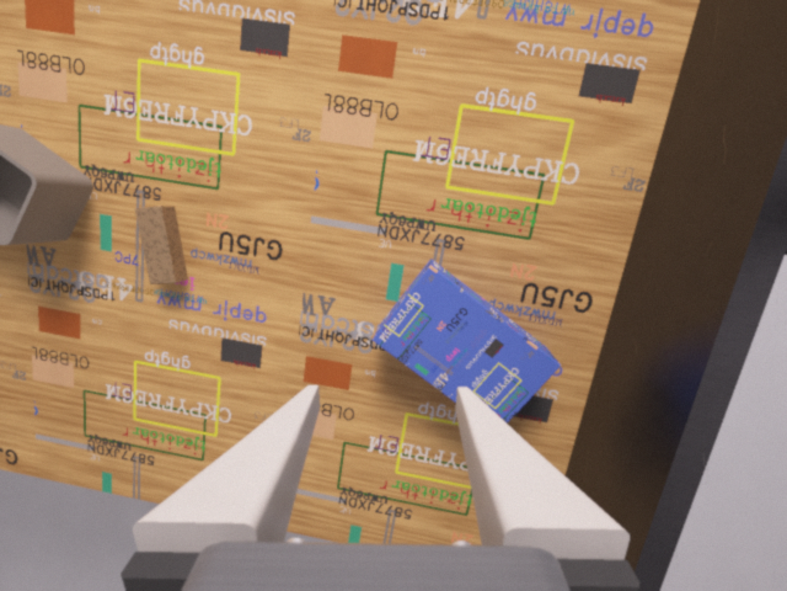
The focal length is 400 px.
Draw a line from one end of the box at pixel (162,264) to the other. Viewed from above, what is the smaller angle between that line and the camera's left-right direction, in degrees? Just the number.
85
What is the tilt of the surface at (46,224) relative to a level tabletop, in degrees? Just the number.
90
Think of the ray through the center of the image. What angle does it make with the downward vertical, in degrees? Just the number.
13
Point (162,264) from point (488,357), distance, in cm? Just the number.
31.3
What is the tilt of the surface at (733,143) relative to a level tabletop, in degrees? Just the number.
90
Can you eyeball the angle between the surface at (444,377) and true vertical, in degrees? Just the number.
90
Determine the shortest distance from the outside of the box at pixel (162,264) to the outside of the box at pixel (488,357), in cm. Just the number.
19.8
